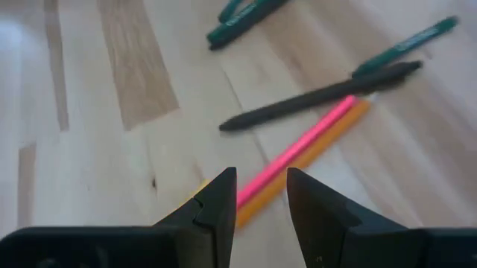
In order to align with the black pen at (370, 83), should the arm translate left or right?
Answer: right
Up or down relative to the camera picture to get the arm pointing at the green pen at (376, 62)?
Answer: up
How much do the fingers need to go left or right to get in line with the green pen at (376, 62)? In centimeters, please. Roughly is fine. Number only. Use signs: + is right.
Answer: +9
